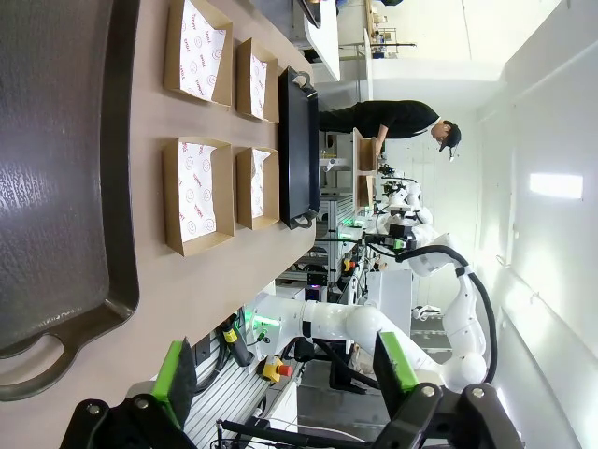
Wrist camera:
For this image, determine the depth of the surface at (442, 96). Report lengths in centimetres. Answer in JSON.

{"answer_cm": 392.8}

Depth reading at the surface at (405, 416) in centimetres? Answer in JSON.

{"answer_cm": 8.2}

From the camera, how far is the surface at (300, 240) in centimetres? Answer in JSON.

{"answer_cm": 97.3}

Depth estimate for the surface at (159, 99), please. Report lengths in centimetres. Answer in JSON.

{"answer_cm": 37.5}

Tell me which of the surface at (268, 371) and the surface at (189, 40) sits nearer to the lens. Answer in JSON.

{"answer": "surface at (189, 40)"}

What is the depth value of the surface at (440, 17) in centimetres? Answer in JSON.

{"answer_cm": 336.3}

